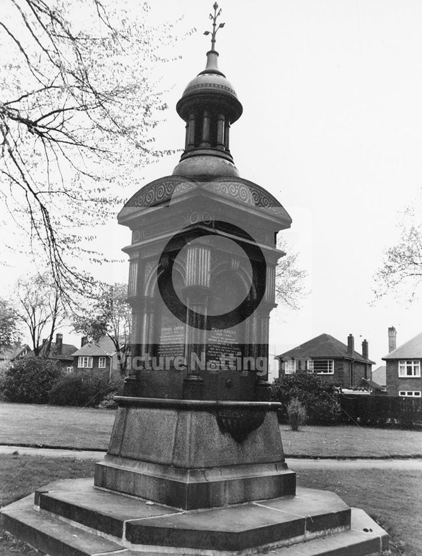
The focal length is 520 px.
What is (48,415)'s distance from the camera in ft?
82.9

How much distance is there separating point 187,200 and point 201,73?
2.50 m

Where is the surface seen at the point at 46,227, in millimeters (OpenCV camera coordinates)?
(-2840, -875, 8938)

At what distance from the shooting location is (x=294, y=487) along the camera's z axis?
720 cm

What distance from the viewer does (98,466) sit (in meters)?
7.31

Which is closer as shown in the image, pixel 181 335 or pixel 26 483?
pixel 181 335

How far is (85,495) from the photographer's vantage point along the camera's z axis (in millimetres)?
6685

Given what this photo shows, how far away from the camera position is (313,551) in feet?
17.9

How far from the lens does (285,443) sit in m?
16.8

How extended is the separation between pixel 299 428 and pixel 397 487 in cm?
1215

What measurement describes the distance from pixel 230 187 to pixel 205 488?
4.09 metres

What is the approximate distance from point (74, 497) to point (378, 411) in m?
24.0

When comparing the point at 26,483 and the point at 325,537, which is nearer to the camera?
the point at 325,537

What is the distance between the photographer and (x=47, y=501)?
6549mm

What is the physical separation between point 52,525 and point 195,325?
9.68 ft

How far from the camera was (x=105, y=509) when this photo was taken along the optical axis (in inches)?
233

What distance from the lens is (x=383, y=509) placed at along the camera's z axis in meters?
8.15

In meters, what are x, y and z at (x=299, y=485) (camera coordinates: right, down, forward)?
(1.69, 3.98, 9.93)

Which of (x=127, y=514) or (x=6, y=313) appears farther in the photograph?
(x=6, y=313)

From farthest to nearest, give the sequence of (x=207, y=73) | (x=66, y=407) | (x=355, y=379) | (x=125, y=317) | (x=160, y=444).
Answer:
1. (x=355, y=379)
2. (x=125, y=317)
3. (x=66, y=407)
4. (x=207, y=73)
5. (x=160, y=444)

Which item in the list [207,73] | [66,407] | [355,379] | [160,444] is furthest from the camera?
[355,379]

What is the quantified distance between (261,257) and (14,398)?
32911 mm

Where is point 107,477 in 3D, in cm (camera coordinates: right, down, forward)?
(-144, 277, 717)
